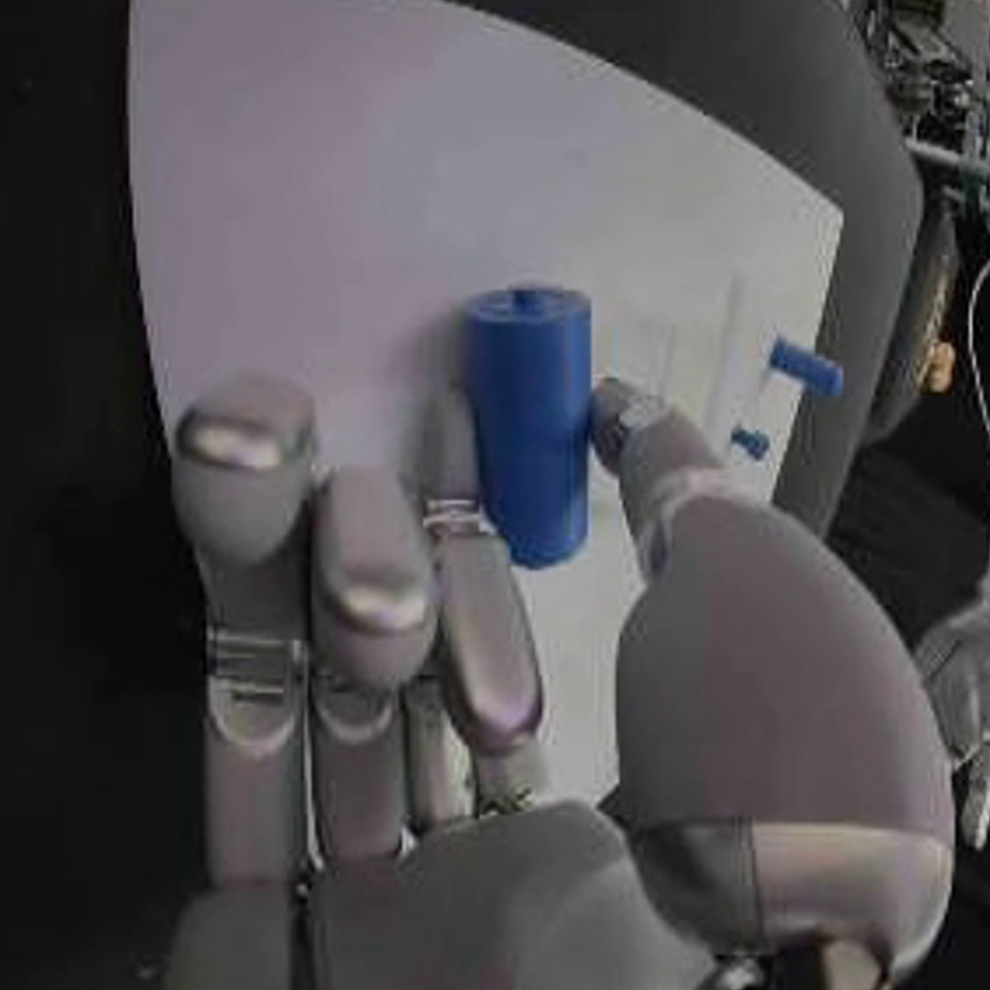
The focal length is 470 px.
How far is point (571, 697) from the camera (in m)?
0.245
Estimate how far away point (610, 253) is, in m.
0.142
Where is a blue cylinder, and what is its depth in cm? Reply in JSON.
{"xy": [529, 344], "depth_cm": 10.8}
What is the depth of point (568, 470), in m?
0.127
